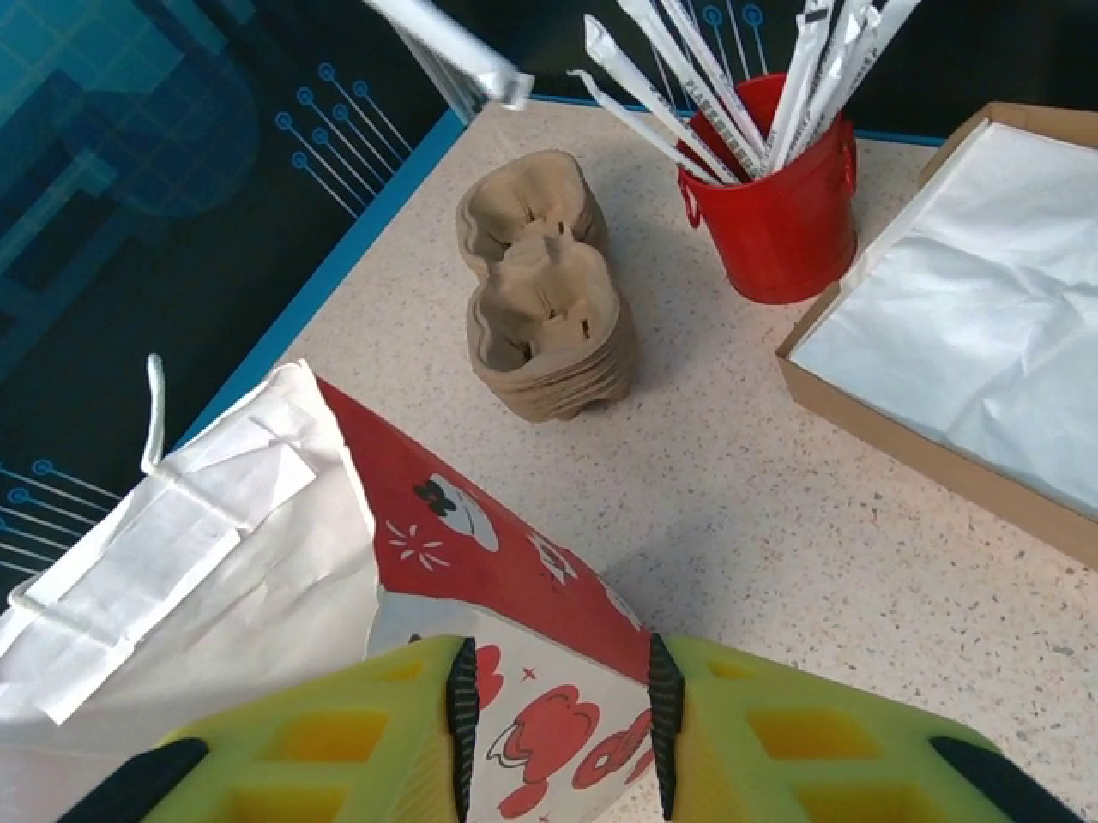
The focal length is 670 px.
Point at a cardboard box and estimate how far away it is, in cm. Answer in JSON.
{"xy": [1047, 518], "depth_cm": 30.5}
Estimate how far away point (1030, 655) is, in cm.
31.3
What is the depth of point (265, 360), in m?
0.773
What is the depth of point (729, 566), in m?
0.400
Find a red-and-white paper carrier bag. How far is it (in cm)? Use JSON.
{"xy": [302, 540], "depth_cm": 30.3}
